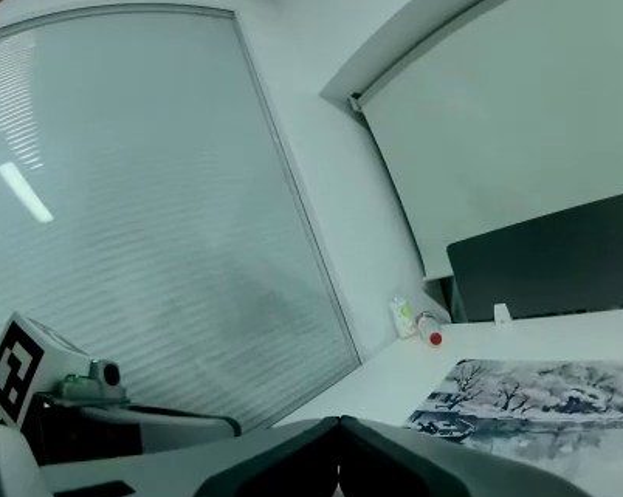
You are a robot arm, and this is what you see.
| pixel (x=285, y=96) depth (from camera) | 819 mm. |
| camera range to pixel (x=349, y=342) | 668 mm. |
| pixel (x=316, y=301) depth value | 669 mm. |
